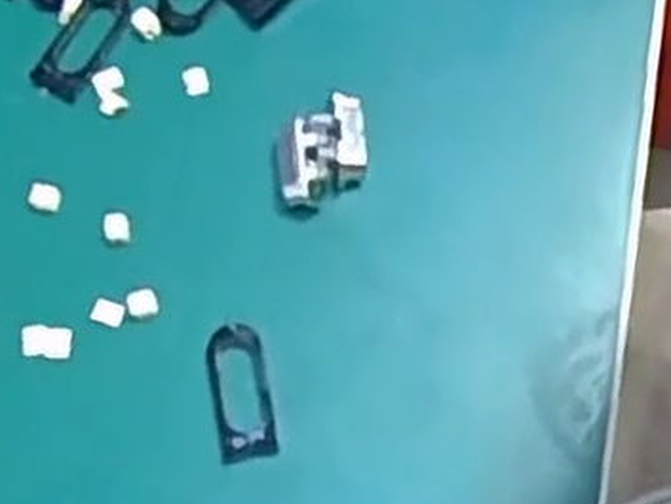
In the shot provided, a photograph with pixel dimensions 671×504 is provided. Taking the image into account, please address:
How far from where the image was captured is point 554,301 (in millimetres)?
291

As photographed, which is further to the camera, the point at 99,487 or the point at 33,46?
the point at 33,46

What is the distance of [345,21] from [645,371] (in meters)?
0.176

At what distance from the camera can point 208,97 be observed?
1.015 feet

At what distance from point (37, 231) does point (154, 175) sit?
28 mm

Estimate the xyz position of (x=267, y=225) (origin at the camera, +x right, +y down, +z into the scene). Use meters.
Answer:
(-0.015, -0.006, 0.299)

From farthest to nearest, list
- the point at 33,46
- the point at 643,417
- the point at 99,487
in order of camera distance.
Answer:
1. the point at 643,417
2. the point at 33,46
3. the point at 99,487

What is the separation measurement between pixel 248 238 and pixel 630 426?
19.1cm

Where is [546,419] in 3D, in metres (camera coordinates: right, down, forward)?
(0.044, 0.035, 0.285)

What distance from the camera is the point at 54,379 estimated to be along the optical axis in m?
0.293

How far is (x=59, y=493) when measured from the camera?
0.286 meters

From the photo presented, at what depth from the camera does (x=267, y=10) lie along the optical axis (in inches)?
12.43

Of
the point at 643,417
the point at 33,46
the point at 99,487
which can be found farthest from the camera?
the point at 643,417

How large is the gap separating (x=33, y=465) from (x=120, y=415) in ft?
0.065

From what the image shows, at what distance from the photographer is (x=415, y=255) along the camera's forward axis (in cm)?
29.6

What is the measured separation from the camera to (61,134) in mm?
308

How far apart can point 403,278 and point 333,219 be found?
2.0cm

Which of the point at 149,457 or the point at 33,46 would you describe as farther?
the point at 33,46

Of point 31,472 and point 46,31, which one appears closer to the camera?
point 31,472

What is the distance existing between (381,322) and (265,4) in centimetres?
7.9

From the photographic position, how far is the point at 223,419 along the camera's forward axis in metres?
0.286

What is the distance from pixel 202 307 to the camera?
0.295 m

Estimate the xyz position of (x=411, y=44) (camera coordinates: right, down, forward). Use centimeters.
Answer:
(1.7, -4.7, 31.0)
